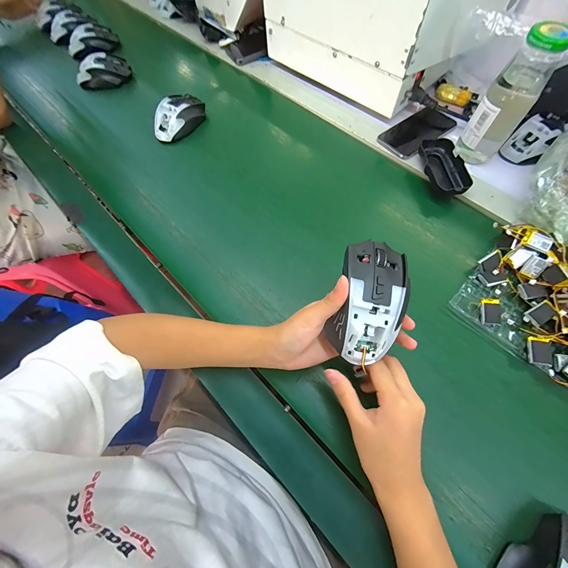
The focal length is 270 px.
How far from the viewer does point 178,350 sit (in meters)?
0.30

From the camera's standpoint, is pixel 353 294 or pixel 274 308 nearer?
pixel 353 294

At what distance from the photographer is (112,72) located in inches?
23.74

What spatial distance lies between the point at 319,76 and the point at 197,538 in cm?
73.3

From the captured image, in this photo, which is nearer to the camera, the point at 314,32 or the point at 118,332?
the point at 118,332

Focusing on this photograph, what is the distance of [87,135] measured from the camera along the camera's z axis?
0.70 m

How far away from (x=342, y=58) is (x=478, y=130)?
26.4 centimetres

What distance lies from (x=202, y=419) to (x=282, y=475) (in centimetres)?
26.5

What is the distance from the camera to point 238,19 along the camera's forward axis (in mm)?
605

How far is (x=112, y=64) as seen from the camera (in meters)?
0.60

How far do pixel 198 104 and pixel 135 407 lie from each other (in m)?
0.54

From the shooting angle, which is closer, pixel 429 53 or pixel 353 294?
pixel 353 294

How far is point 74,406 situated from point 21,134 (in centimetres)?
60.3

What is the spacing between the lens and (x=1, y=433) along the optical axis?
0.616ft

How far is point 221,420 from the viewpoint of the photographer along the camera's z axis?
1.671 ft

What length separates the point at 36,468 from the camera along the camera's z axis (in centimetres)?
19.7

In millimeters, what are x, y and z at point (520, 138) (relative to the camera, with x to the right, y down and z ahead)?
(392, -241, 445)

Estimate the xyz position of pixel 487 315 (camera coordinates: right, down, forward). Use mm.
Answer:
(254, 39, 336)

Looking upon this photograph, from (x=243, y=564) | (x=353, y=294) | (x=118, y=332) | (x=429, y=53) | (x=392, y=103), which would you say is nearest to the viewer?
(x=353, y=294)

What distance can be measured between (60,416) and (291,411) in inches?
8.72

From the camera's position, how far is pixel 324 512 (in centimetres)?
28.1

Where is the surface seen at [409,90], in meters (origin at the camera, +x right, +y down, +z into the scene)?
(0.218, -0.337, 0.468)

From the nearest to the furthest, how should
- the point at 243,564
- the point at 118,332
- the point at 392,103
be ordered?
the point at 118,332 < the point at 243,564 < the point at 392,103
